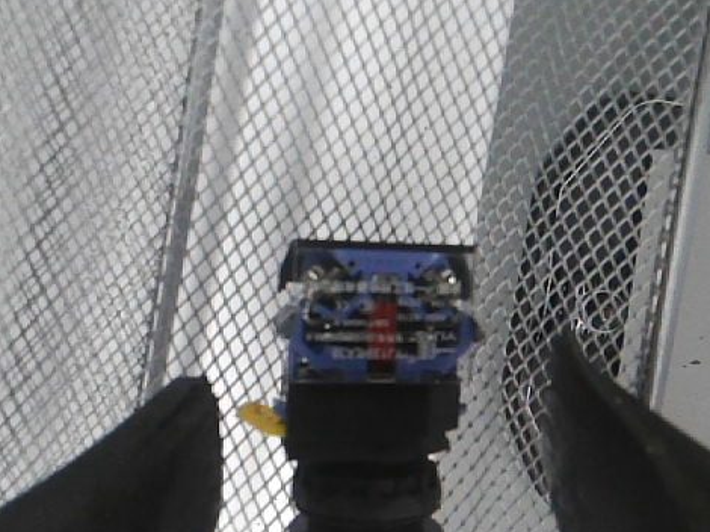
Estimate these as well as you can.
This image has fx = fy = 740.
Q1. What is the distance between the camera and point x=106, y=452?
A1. About 9.0cm from the camera.

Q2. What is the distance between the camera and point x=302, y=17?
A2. About 24.2cm from the camera.

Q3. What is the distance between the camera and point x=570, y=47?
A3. About 22.8cm from the camera.

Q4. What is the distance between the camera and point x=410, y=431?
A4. About 13.3cm from the camera.

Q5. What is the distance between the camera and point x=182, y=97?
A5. About 21.1cm from the camera.

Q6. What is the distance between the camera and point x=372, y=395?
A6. About 13.3cm from the camera.

